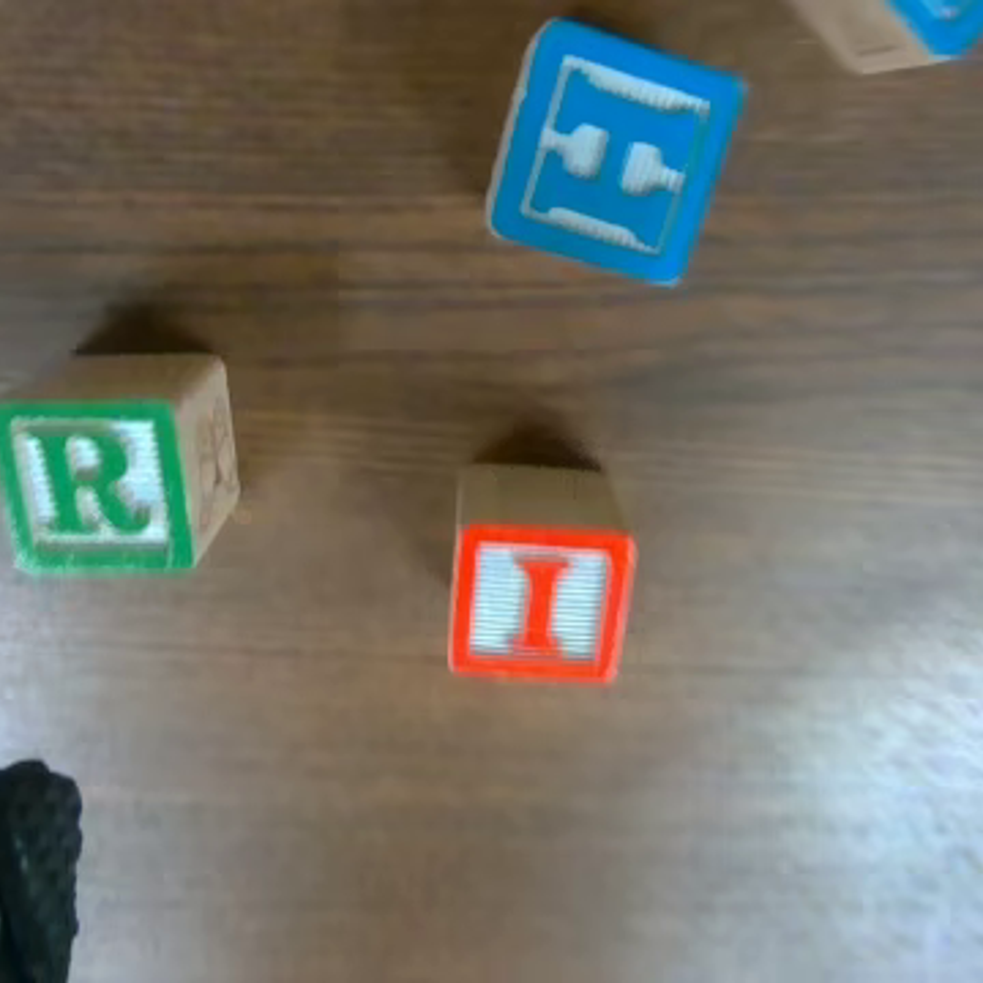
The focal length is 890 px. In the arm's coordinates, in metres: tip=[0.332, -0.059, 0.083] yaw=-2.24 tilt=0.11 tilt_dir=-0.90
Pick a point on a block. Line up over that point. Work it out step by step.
Block: at (626, 113)
Spot straight below the gripper: (500, 573)
Offset right in the picture: about 0.018 m
Offset up in the picture: about 0.072 m
Picture right, in the arm's axes = (cos(yaw), sin(yaw)) = (cos(-2.24), sin(-2.24)) = (-0.620, -0.784)
Picture up, in the arm's axes = (-sin(yaw), cos(yaw)) = (0.784, -0.620)
Move = offset right * picture right + offset up * picture up = 0.018 * (-0.620, -0.784) + 0.072 * (0.784, -0.620) = (0.045, -0.059) m
Goal = tip + move = (0.332, -0.059) + (0.045, -0.059) = (0.377, -0.118) m
Distance to move = sqrt(0.045^2 + (-0.059)^2) = 0.074 m
Lined up already (within 0.02 m)? 0.074 >= 0.02, so no
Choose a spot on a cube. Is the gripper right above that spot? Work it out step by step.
Cube: at (547, 544)
Spot straight below the gripper: (500, 573)
Offset right in the picture: about 0.008 m
Offset up in the picture: about 0.005 m
Picture right, in the arm's axes = (cos(yaw), sin(yaw)) = (cos(-2.24), sin(-2.24)) = (-0.620, -0.784)
Picture up, in the arm's axes = (-sin(yaw), cos(yaw)) = (0.784, -0.620)
Move = offset right * picture right + offset up * picture up = 0.008 * (-0.620, -0.784) + 0.005 * (0.784, -0.620) = (-0.001, -0.009) m
Goal = tip + move = (0.332, -0.059) + (-0.001, -0.009) = (0.331, -0.068) m
Distance to move = sqrt((-0.001)^2 + (-0.009)^2) = 0.009 m
Lined up (within 0.02 m)? 0.009 < 0.02, so yes
